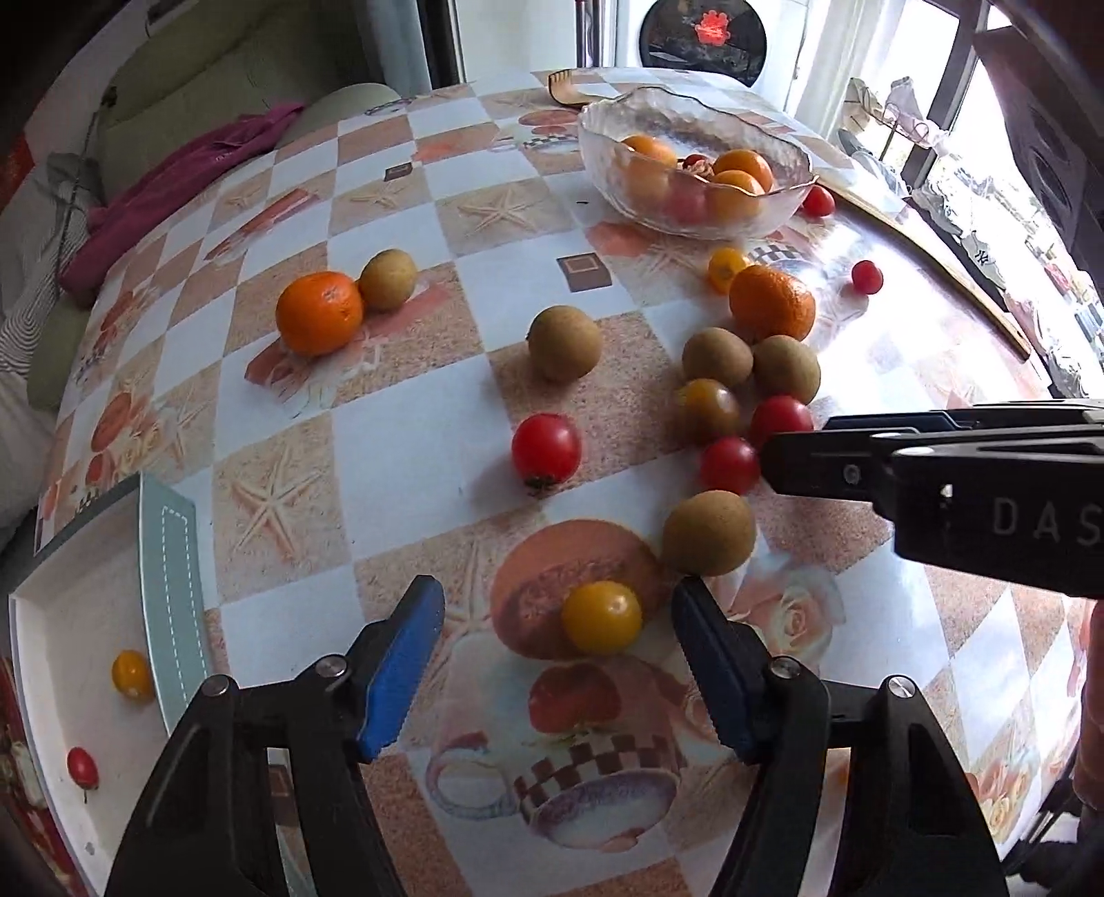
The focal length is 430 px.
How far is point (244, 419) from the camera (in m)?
0.152
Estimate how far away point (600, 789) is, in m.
0.100
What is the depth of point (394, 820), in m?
0.094
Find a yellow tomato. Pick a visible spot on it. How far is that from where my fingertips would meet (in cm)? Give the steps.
Where the fingertips would meet: at (555, 581), depth ≈ 13.1 cm
Yellow tomato: at (602, 615), depth ≈ 10.4 cm
Ahead = object depth - fingertip depth = 10.4 - 13.1 = -2.7 cm
Right of the fingertips ≈ 1.2 cm
Down from the fingertips ≈ 0.2 cm
Total distance = √(ahead² + right² + down²) = √((-2.7)² + 1.2² + 0.2²) = 3.0 cm
